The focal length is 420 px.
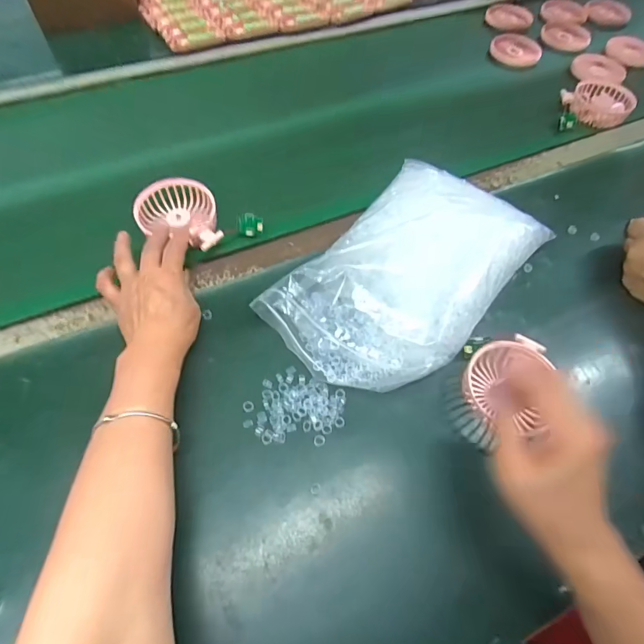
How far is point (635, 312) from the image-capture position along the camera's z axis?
476 mm

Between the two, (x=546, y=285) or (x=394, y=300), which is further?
(x=546, y=285)

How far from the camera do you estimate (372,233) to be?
1.493ft

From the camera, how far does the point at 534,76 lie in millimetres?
752

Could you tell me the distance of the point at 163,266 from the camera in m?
0.406

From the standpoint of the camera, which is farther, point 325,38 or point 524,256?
point 325,38

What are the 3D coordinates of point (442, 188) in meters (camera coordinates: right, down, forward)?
(0.135, -0.149, 0.469)

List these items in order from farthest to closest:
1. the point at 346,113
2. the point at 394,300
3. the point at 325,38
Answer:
the point at 325,38, the point at 346,113, the point at 394,300

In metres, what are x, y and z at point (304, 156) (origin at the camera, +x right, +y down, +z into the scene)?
(-0.026, -0.238, 0.603)

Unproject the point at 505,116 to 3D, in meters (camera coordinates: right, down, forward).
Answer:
(0.296, -0.331, 0.675)

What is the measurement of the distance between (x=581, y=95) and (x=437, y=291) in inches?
20.73

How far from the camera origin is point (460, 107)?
66.2cm

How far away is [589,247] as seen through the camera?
531 mm

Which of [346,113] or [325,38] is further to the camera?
[325,38]

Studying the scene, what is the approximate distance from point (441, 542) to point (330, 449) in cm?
12.0

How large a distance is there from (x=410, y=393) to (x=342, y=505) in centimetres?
12.4

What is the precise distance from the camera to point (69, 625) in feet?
0.692

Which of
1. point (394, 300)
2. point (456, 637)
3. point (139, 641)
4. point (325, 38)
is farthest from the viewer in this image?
point (325, 38)

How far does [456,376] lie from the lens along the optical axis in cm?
42.3

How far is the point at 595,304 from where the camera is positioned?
510 millimetres

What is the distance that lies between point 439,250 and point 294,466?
257 mm

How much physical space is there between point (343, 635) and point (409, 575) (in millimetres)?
66
